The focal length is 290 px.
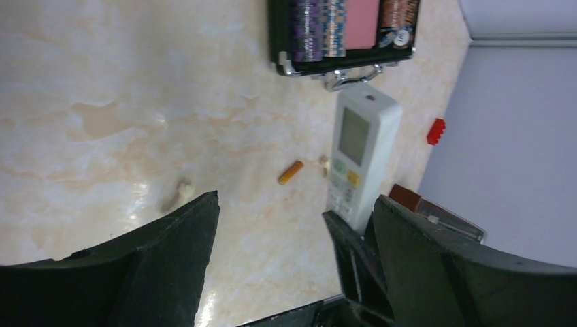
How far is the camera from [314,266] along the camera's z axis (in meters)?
0.533

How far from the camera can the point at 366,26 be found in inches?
16.01

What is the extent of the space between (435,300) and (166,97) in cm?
25.7

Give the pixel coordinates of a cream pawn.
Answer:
[186, 193]

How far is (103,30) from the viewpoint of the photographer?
21.7cm

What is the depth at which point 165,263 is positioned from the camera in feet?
0.296

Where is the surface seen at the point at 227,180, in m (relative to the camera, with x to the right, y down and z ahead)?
(-0.076, 0.020, 0.338)

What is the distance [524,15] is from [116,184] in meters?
0.903

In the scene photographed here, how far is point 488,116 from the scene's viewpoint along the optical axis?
31.25 inches

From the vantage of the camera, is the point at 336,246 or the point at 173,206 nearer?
the point at 336,246

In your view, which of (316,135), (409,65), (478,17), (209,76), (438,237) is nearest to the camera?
(438,237)

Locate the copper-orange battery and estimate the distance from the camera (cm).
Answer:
[291, 172], 40.3 cm

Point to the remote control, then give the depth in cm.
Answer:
(360, 154), 18.5 cm

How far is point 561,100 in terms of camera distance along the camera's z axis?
70.0cm

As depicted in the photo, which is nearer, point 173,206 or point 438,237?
point 438,237

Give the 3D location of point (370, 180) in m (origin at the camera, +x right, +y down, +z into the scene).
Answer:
(0.051, 0.011, 0.196)

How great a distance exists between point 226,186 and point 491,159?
74.2 centimetres

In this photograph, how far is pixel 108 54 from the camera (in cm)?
22.4

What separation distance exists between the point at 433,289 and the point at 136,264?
0.082 m

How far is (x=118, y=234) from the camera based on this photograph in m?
0.266
